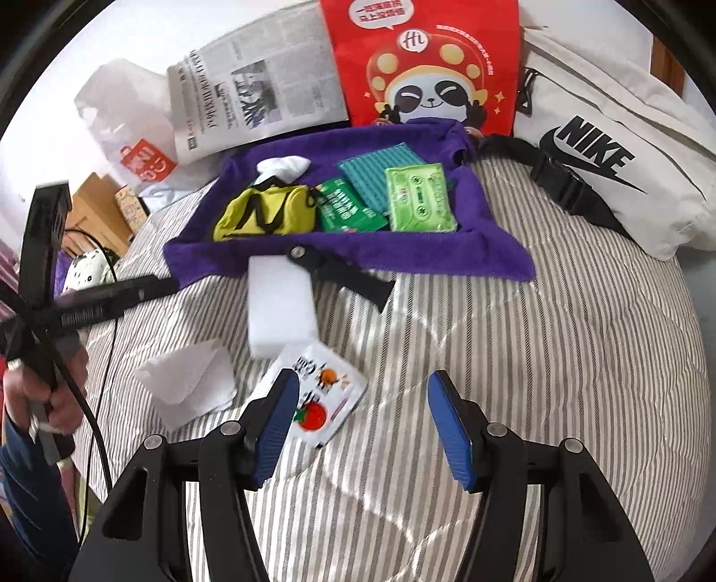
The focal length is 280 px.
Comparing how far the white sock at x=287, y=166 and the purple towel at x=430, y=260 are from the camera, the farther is the white sock.
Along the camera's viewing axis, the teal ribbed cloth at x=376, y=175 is 27 cm out.
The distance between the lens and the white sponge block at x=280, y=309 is 19 cm.
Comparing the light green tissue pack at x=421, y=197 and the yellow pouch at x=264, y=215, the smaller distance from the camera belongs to the light green tissue pack.
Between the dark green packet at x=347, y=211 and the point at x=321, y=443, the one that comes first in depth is the point at x=321, y=443.
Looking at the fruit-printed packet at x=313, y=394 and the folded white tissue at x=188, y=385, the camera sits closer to the fruit-printed packet.
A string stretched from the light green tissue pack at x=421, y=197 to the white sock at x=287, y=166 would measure 19 cm.
